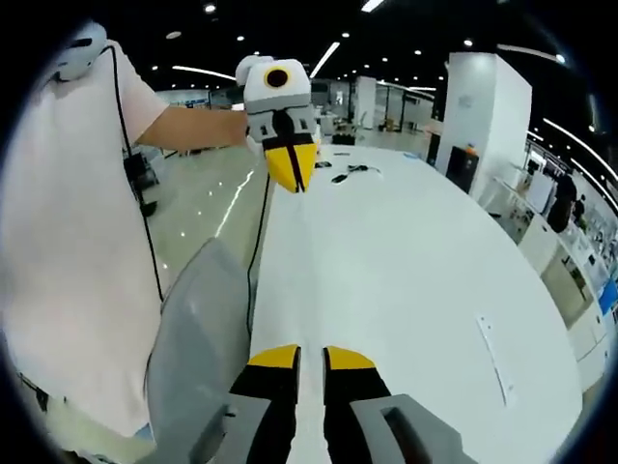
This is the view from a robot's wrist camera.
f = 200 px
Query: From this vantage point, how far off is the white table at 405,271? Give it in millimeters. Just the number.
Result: 537
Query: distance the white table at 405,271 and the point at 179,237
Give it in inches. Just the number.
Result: 99.0
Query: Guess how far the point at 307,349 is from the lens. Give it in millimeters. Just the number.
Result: 377
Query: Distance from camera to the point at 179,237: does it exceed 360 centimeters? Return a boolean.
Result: False
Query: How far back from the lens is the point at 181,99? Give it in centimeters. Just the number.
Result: 402.8
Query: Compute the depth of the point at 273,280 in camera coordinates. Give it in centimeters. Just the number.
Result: 51.0
